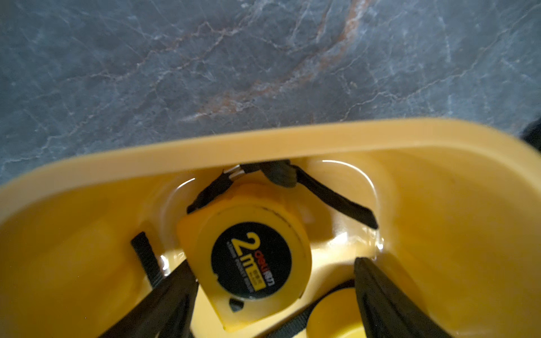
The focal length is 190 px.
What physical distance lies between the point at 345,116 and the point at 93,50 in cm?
12.8

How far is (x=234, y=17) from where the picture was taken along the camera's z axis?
9.0 cm

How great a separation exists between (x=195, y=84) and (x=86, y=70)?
0.05 meters

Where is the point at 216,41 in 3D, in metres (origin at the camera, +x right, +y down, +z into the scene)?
(-0.028, -0.056, 0.092)

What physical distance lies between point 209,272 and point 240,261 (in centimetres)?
1.3

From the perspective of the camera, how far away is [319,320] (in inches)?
4.15

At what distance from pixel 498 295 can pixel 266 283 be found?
87mm

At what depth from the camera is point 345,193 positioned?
0.11 metres

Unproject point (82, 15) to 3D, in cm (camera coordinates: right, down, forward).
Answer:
(-8.9, -6.5, 8.8)

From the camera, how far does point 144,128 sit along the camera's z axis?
98 mm

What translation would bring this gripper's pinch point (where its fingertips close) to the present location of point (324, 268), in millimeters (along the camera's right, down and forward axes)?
(31, 8, 19)

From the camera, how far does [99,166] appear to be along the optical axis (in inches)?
1.46

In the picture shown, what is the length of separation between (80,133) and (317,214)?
131mm

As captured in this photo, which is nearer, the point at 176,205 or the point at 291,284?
the point at 291,284

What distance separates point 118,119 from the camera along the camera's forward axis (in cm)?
9.6

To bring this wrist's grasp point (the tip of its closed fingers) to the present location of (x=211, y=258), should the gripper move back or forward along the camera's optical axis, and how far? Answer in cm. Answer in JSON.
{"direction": "back", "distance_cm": 2.0}

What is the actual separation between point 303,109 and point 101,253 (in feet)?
0.35

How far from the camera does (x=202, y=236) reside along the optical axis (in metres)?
0.07

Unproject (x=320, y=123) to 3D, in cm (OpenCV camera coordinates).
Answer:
(2.5, -2.0, 10.1)

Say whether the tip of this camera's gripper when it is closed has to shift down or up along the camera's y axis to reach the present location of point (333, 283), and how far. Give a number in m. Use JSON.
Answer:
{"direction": "down", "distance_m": 0.019}

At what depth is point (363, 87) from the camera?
99mm

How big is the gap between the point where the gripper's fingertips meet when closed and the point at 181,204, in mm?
58

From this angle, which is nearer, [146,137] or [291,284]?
[291,284]

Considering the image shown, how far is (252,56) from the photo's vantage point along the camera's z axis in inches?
3.69
